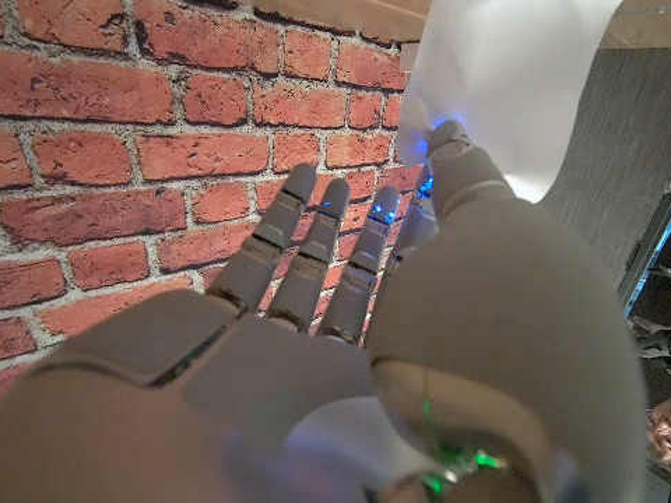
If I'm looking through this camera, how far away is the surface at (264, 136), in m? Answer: 0.510 meters.
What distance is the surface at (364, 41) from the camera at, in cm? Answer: 55.5 centimeters.
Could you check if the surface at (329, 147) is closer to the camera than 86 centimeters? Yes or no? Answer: Yes.
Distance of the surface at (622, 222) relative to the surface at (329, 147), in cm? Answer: 161.2 centimeters.
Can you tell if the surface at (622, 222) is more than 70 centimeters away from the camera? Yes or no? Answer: Yes.
